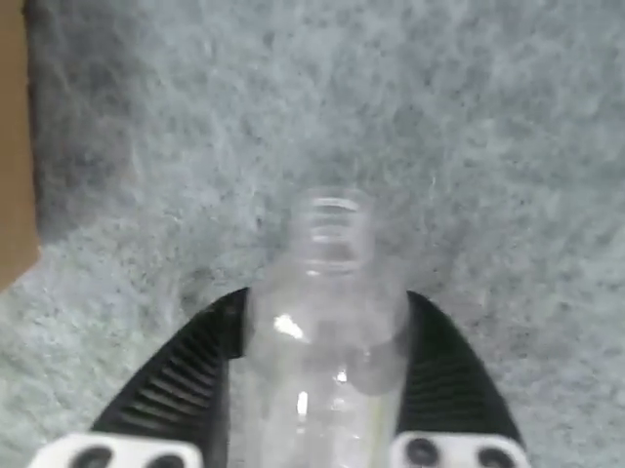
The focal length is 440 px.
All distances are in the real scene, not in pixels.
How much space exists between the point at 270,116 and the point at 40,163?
0.211 ft

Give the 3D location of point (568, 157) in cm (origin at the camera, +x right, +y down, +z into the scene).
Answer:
(6.2, -1.9, 11.0)

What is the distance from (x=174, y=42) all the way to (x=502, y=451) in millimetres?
109

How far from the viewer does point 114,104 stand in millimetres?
111

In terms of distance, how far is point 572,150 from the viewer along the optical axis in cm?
10.9

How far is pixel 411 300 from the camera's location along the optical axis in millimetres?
122

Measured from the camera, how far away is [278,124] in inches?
4.34

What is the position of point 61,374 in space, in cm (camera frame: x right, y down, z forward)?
(-9.0, 4.8, 15.2)

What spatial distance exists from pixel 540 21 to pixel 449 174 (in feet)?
0.126

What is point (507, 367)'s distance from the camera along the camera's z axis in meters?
0.140

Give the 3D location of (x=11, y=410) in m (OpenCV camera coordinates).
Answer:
(-0.114, 0.065, 0.161)

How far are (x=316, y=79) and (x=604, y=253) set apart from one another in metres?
0.090

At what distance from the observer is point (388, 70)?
0.340 feet

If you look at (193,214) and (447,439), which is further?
(193,214)

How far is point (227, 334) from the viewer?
0.112 meters

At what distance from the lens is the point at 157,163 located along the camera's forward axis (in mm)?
117

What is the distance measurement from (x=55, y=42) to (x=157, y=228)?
52 mm

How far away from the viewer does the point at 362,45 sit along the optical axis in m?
0.102

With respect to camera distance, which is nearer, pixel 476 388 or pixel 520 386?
pixel 476 388

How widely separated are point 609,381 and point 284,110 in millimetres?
132

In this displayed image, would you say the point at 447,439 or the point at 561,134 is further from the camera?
the point at 561,134
